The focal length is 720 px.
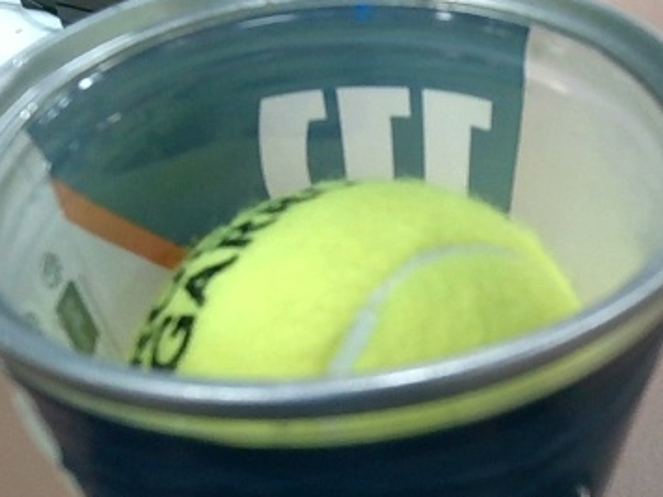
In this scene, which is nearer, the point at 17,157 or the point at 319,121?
the point at 17,157

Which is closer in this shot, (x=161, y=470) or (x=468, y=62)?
(x=161, y=470)

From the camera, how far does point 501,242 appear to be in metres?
0.102

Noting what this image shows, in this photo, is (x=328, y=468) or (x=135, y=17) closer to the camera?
(x=328, y=468)

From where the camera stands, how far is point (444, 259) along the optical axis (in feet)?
0.304

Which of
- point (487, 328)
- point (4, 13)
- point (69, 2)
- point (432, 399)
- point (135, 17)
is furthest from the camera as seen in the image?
point (4, 13)

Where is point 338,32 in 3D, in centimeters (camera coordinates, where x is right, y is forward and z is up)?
(0.1, 11.6, 3.4)

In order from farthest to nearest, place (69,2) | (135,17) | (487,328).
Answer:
(69,2), (135,17), (487,328)

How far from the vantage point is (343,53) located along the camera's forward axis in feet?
0.382

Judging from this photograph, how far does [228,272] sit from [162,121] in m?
0.029

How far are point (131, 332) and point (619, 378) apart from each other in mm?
74

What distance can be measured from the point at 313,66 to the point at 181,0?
0.069 feet

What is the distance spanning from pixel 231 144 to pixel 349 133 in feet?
0.062

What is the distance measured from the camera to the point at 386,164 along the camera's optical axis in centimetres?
12.3

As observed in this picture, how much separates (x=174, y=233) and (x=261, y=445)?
0.226 ft

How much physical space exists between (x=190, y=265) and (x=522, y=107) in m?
0.055

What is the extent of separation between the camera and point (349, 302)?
8.7cm

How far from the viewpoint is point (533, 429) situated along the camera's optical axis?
0.057 m

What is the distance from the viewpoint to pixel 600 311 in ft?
0.182

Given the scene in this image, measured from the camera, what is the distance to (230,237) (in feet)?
0.343

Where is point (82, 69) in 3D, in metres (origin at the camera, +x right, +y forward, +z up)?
(-0.033, 0.104, 0.024)

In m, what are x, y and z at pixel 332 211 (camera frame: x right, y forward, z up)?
(0.000, 0.101, 0.005)

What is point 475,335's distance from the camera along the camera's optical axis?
8.5 centimetres
